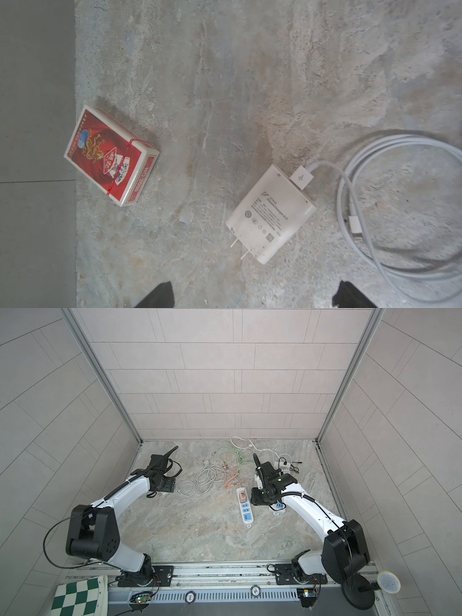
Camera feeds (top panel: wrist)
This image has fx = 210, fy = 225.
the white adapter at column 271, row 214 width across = 5.9 centimeters
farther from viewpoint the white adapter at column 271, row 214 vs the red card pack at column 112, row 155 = the red card pack
